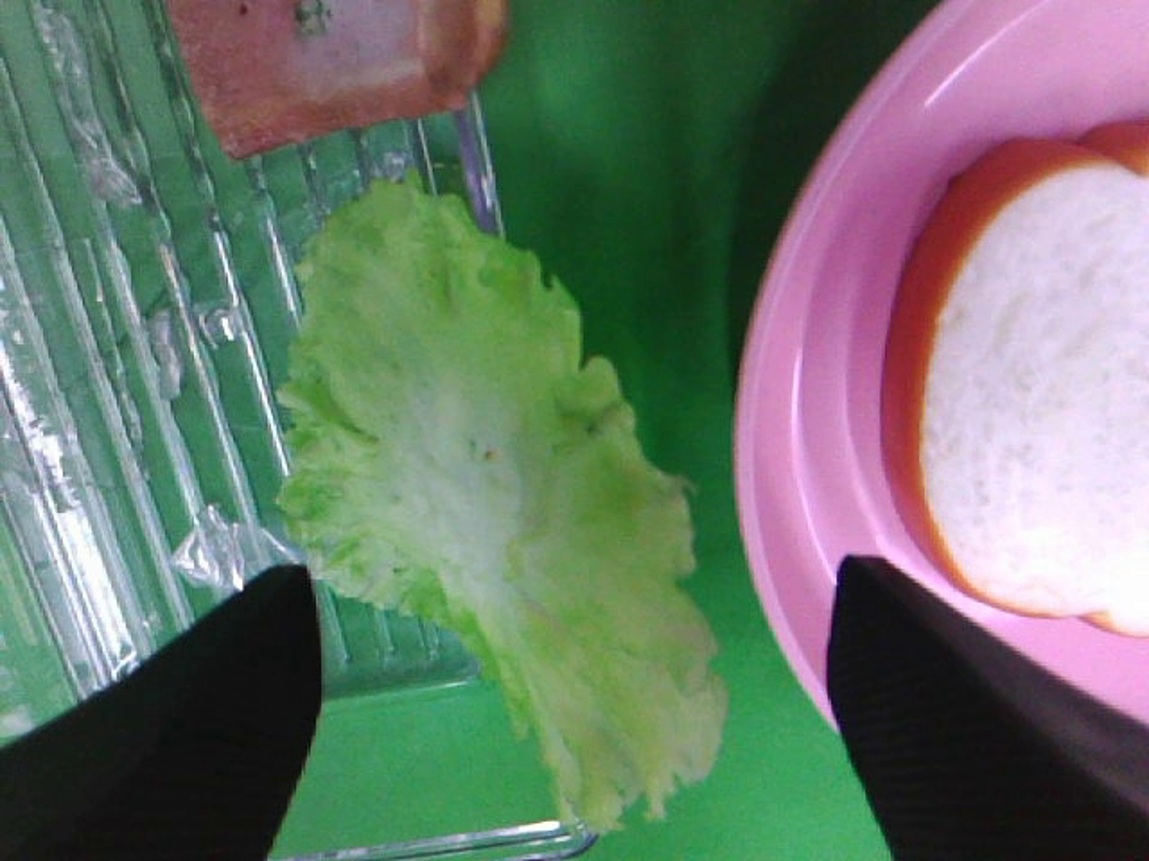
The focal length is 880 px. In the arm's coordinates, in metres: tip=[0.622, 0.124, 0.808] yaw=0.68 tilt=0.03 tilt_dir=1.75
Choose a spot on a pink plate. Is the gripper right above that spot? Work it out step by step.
Pink plate: pixel (991, 70)
Where the gripper would land: (568, 575)
Gap right in the picture ~ 0.076 m
Gap up in the picture ~ 0.073 m
Picture right, in the arm's axes = (cos(yaw), sin(yaw)) = (cos(0.68), sin(0.68)) = (0.778, 0.629)
Picture up, in the arm's axes = (-sin(yaw), cos(yaw)) = (-0.629, 0.778)
Move = gap right * picture right + gap up * picture up = 0.076 * (0.778, 0.629) + 0.073 * (-0.629, 0.778) = (0.013, 0.105) m
Goal = tip + move = (0.622, 0.124) + (0.013, 0.105) = (0.635, 0.229) m
Distance to move = sqrt(0.013**2 + 0.105**2) = 0.106 m
Lined up (within 0.02 m)? 0.106 >= 0.02, so no
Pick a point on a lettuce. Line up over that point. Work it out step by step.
Lettuce: pixel (473, 488)
Where the gripper would land: (568, 575)
Gap right in the picture ~ -0.016 m
Gap up in the picture ~ 0.001 m
Picture right, in the arm's axes = (cos(yaw), sin(yaw)) = (cos(0.68), sin(0.68)) = (0.778, 0.629)
Picture up, in the arm's axes = (-sin(yaw), cos(yaw)) = (-0.629, 0.778)
Move = gap right * picture right + gap up * picture up = -0.016 * (0.778, 0.629) + 0.001 * (-0.629, 0.778) = (-0.013, -0.009) m
Goal = tip + move = (0.622, 0.124) + (-0.013, -0.009) = (0.609, 0.115) m
Distance to move = sqrt((-0.013)**2 + (-0.009)**2) = 0.016 m
Lined up to begin with (within 0.02 m)? 0.016 < 0.02, so yes
